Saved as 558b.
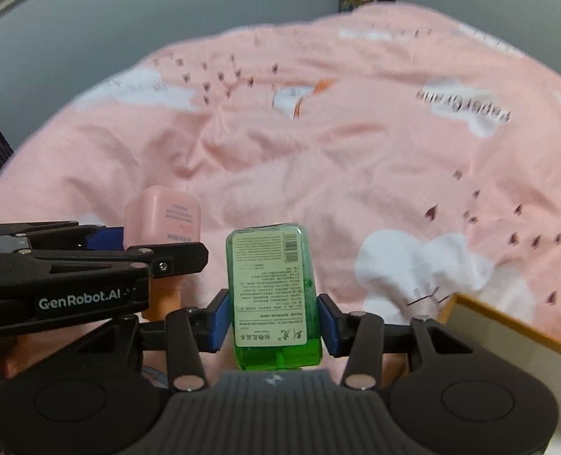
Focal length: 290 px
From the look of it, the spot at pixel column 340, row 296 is 253 millimetres from the camera.
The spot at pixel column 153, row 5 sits 870 millimetres from the camera.
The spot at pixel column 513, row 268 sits 222 millimetres from the camera.
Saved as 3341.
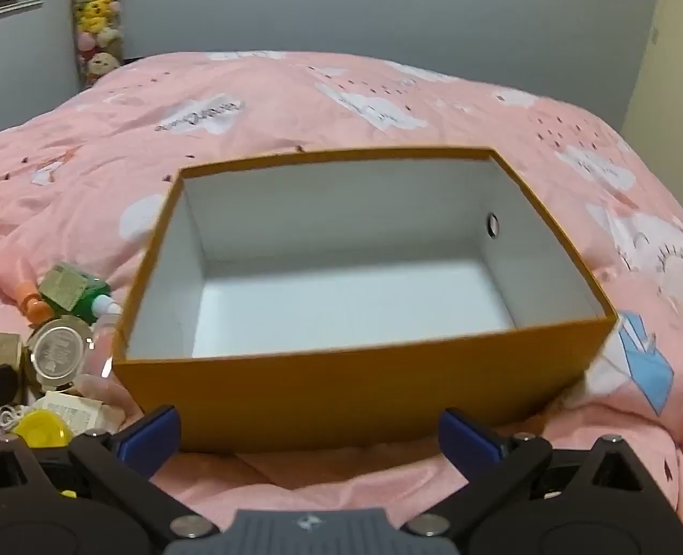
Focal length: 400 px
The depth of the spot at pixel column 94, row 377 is 258 millimetres.
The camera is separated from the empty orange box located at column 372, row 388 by 222 millimetres.
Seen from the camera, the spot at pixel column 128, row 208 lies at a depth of 410 millimetres.
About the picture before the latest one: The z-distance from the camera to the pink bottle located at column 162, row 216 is 156 millimetres.
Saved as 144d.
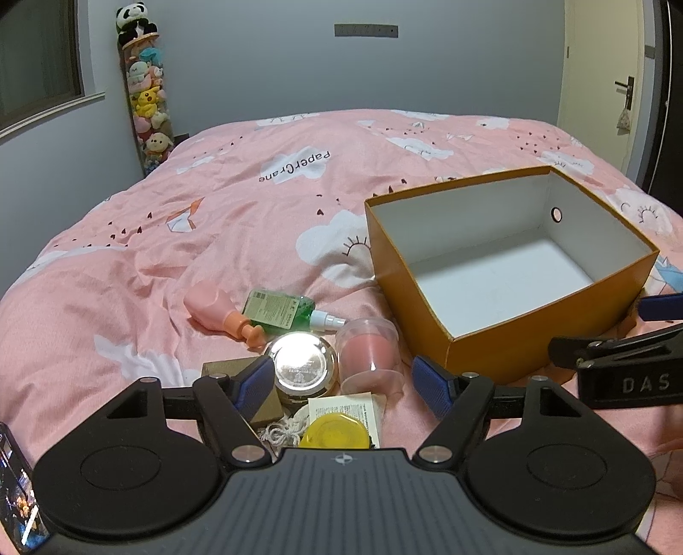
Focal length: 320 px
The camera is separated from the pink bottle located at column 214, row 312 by 332 millimetres.
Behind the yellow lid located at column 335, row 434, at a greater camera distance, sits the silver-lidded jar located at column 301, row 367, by 69 millimetres.
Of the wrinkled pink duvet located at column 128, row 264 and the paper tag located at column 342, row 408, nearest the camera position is the paper tag.
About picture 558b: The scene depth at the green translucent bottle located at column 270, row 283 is 131 millimetres.
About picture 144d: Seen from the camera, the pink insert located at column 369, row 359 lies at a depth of 284 millimetres.
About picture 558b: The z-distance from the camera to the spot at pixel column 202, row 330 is 96 millimetres.
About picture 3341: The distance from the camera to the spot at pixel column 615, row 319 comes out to 210 millimetres.
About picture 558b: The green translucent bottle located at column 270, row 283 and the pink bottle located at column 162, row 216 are 74 millimetres apart.
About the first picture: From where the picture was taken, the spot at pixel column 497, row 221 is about 261 millimetres away.
